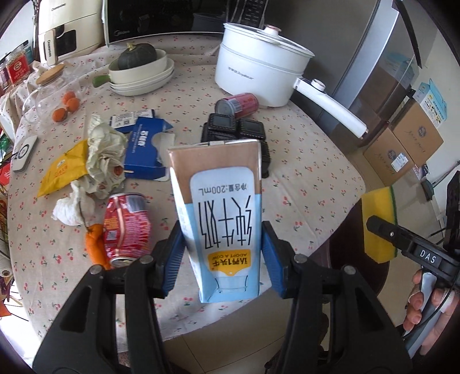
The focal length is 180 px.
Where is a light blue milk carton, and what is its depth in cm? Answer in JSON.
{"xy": [216, 177], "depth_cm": 9.0}
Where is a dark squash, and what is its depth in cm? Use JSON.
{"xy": [143, 53], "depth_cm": 29.4}
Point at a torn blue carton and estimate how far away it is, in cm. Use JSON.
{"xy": [143, 164], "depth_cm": 23.1}
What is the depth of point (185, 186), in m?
0.089
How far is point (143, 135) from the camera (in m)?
0.245
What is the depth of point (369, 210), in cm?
14.6
